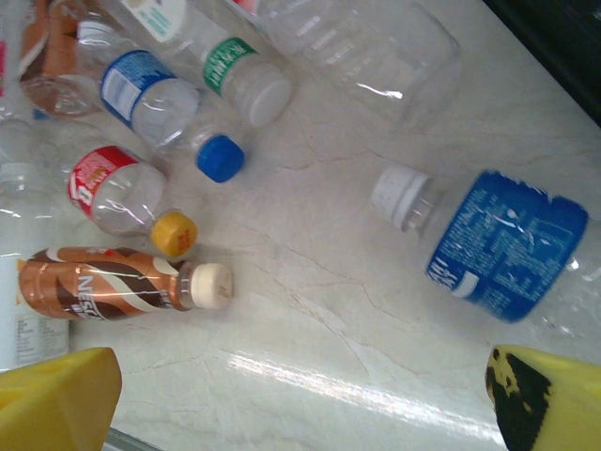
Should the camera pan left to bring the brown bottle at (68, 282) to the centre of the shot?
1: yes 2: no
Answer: 1
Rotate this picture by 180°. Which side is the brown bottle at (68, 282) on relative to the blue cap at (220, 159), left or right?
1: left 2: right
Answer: 2
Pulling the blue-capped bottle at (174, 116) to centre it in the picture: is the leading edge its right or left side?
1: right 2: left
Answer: 1
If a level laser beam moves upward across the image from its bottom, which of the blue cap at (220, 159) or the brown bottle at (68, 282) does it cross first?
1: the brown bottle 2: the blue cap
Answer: 1
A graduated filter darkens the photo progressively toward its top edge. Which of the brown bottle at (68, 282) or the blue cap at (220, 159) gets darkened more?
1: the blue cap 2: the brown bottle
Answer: 1
